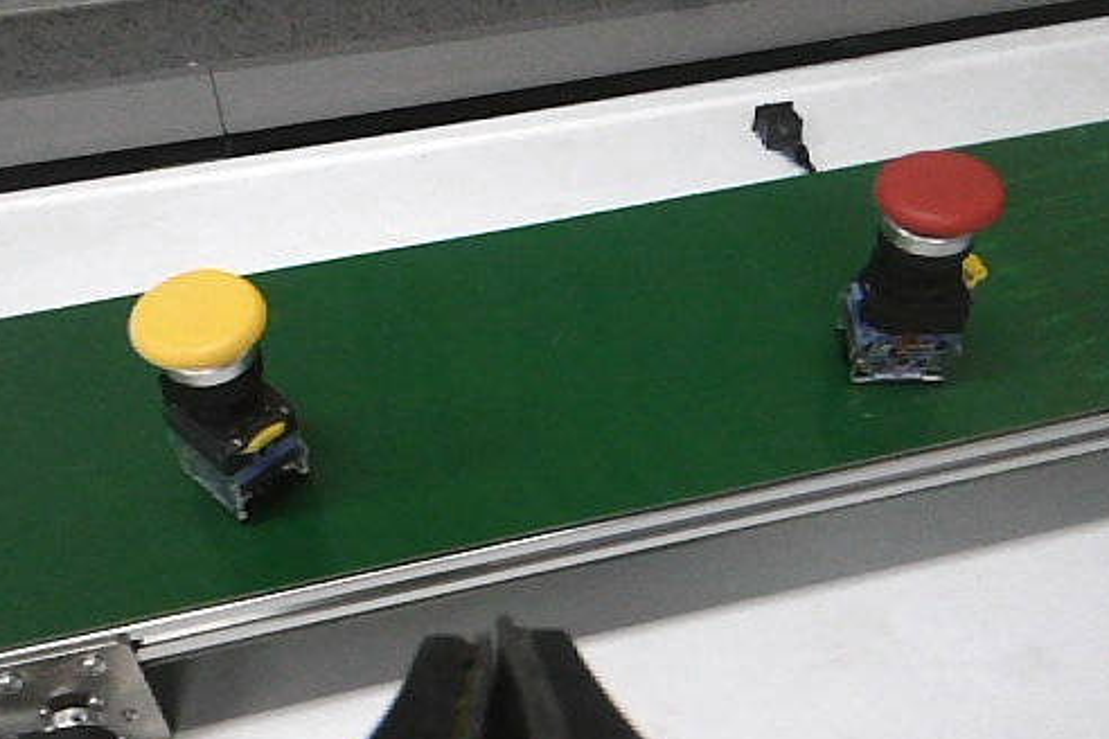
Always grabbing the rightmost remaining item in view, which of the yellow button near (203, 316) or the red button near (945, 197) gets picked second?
the yellow button

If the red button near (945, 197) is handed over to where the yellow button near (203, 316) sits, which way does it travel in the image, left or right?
left

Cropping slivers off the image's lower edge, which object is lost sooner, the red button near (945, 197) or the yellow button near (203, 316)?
the yellow button

